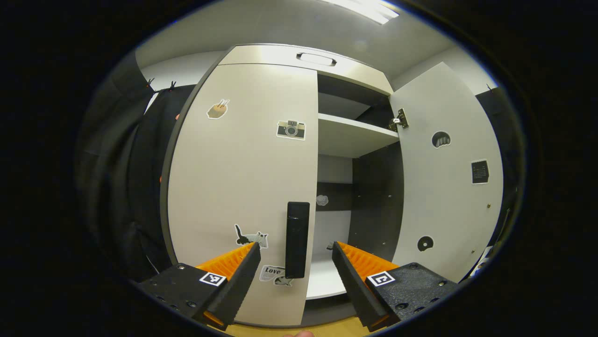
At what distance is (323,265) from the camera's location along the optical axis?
1.365ft

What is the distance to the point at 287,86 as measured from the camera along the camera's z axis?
0.856 ft

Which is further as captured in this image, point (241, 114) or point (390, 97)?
point (390, 97)

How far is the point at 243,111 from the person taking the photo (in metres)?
0.23

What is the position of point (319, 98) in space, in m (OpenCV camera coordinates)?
(0.067, -0.260, 0.418)

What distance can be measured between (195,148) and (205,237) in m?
0.16

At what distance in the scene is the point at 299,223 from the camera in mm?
184

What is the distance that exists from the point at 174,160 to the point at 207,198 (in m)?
0.09

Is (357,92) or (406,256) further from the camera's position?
(357,92)

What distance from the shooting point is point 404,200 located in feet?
0.94

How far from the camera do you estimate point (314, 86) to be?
278 millimetres

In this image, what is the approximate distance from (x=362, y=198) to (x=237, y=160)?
0.46 metres

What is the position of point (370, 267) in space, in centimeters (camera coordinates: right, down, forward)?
(5.5, 8.2, 8.0)

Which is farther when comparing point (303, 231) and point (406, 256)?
point (406, 256)

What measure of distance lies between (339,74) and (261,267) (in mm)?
500

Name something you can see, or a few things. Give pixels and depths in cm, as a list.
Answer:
- cat sticker [251,238]: 19.7 cm
- hinge [400,120]: 29.7 cm
- shelf [350,136]: 35.1 cm

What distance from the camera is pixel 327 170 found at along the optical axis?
571mm

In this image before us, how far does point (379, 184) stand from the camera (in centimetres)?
41.5
